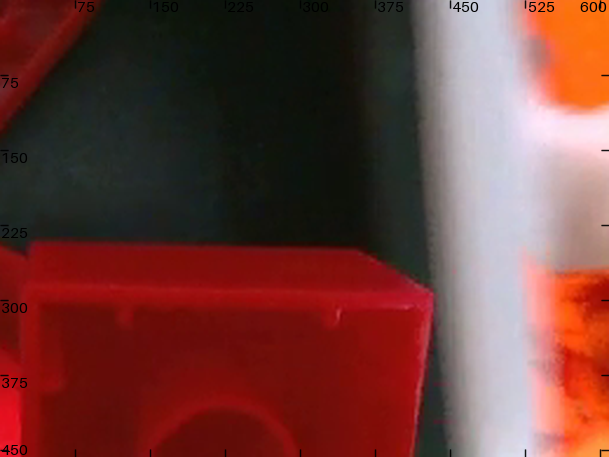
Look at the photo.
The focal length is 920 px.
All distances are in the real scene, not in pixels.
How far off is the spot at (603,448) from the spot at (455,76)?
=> 3.4 inches
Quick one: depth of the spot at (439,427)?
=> 4.7 inches
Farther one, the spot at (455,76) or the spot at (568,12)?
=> the spot at (568,12)
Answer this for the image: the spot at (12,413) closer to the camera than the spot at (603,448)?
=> yes
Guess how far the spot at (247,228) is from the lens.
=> 7.5 inches
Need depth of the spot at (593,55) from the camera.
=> 7.9 inches
